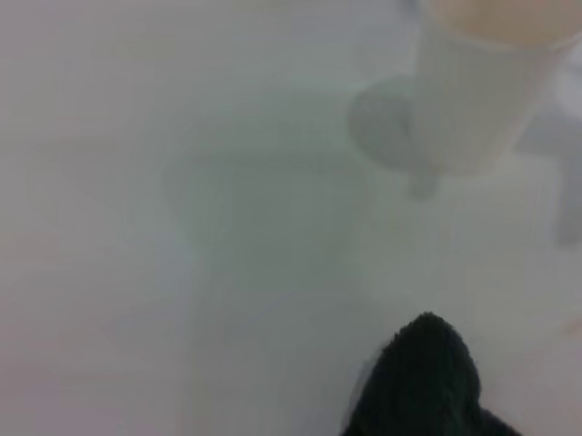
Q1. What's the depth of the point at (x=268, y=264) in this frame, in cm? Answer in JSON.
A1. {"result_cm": 24.8}

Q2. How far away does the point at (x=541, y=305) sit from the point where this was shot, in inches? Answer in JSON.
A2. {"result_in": 9.3}

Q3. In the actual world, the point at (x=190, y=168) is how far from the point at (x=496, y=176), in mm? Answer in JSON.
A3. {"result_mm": 152}

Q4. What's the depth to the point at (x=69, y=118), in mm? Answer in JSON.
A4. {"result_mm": 301}

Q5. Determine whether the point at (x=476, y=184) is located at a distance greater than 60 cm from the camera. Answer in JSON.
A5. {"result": false}

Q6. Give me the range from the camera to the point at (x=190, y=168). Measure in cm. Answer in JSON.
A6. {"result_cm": 28.1}

